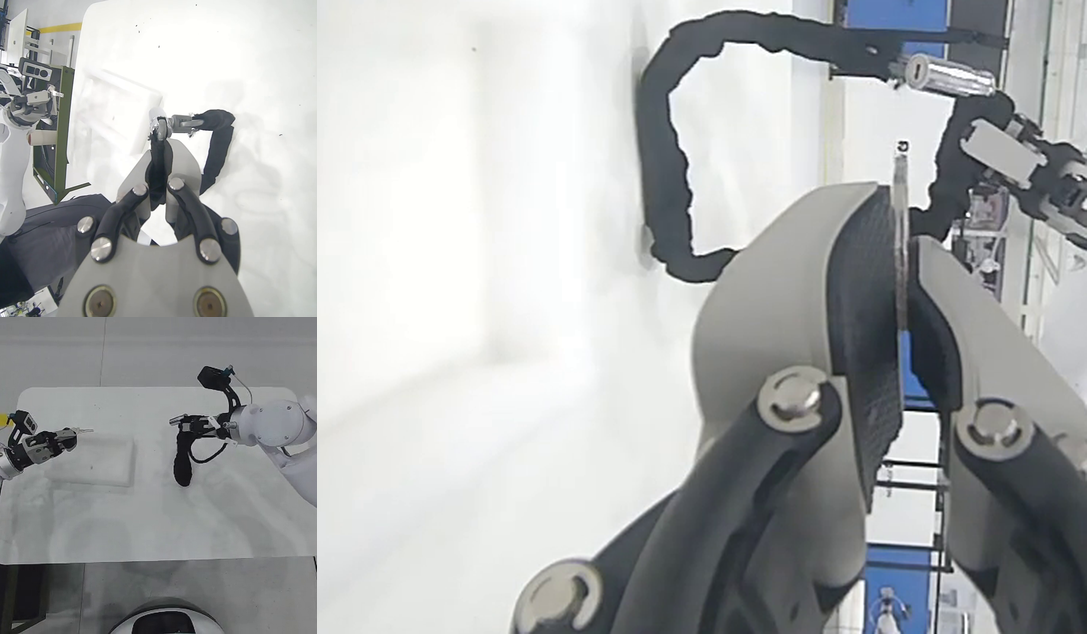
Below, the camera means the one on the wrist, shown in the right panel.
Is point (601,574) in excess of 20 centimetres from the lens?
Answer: No
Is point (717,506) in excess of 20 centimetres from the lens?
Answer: No
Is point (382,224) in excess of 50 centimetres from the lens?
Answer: No
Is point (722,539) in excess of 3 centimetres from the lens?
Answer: Yes
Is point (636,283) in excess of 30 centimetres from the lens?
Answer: Yes
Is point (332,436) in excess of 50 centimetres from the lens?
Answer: No
